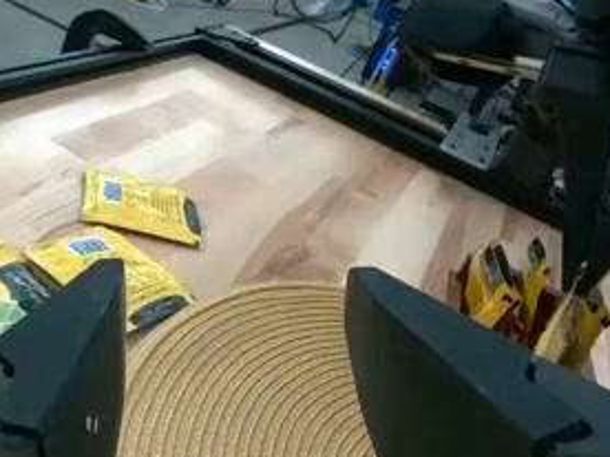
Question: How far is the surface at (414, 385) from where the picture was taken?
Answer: About 88 mm.

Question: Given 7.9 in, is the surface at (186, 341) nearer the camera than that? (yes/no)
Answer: no

